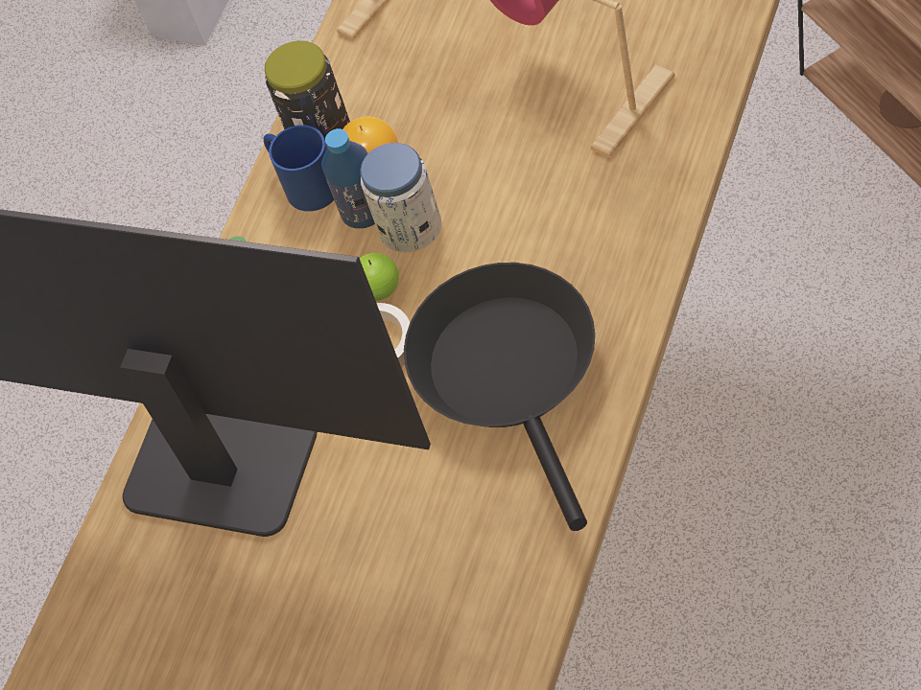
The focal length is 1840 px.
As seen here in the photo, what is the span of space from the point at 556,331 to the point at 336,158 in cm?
36.1

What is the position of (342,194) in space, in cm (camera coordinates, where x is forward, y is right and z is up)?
(240.2, -15.3, 19.7)

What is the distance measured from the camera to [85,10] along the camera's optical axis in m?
3.778

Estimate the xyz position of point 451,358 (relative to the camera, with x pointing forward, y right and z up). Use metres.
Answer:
(2.324, -0.012, -0.018)

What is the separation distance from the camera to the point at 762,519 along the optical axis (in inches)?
114.50

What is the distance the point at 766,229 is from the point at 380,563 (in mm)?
1273

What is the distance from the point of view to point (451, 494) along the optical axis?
2.225 metres

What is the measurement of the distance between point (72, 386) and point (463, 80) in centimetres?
72.8

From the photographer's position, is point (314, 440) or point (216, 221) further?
point (216, 221)

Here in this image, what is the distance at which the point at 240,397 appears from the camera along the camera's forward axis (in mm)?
2109

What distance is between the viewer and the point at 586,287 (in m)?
2.352

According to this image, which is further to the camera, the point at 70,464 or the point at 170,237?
the point at 70,464

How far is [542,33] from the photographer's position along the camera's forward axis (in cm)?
259.3

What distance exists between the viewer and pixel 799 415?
2.996 metres

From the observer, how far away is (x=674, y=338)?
3114 millimetres

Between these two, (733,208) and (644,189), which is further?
(733,208)

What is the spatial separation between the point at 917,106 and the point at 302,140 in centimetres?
113.6

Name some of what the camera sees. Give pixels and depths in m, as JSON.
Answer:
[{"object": "pan", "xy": [504, 355], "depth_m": 2.314}, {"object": "mug", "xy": [300, 166], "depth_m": 2.523}]
